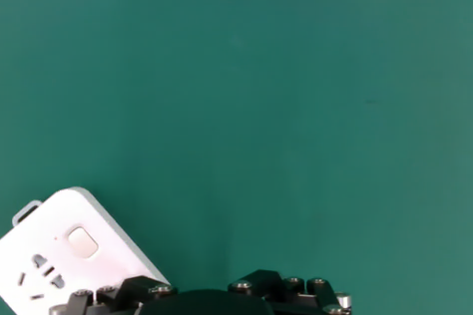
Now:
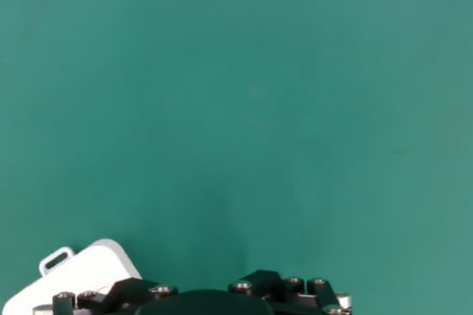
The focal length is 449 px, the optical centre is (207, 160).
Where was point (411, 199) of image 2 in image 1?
[367, 152]
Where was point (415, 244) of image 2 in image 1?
[371, 194]
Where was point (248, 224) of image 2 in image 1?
[214, 177]
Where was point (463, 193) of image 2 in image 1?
[415, 146]
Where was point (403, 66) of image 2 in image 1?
[358, 26]
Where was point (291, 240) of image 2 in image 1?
[255, 192]
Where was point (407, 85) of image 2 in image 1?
[361, 44]
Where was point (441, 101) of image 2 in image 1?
[393, 59]
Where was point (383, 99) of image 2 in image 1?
[339, 58]
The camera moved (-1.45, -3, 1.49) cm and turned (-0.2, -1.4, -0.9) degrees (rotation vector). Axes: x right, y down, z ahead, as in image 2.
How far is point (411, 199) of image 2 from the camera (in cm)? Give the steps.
Match in image 1: (367, 152)
Lens distortion: small
Corrected for the turn = (367, 152) rotated by (0.2, 1.4, 0.9) degrees = (380, 153)
Disparity in y = 153 - 199 = -46 px
Pixels from centre = 153 - 160 = -7 px
Depth = (focal length × move down - pixels from centre × move ahead) / disparity = (449 × (-3) - (-7) × 1.49) / (-46) = (-1347 - (-10.43)) / (-46) = -1336.57 / (-46) = 29.1 cm
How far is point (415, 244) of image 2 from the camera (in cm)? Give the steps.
Match in image 1: (371, 194)
Lens distortion: small
Corrected for the turn = (371, 194) rotated by (0.2, 1.4, 0.9) degrees = (383, 195)
Disparity in y = 195 - 244 = -49 px
Pixels from centre = 195 - 160 = 35 px
Depth = (focal length × move down - pixels from centre × move ahead) / disparity = (449 × (-3) - 35 × 1.49) / (-49) = (-1347 - 52.15) / (-49) = -1399.15 / (-49) = 28.6 cm
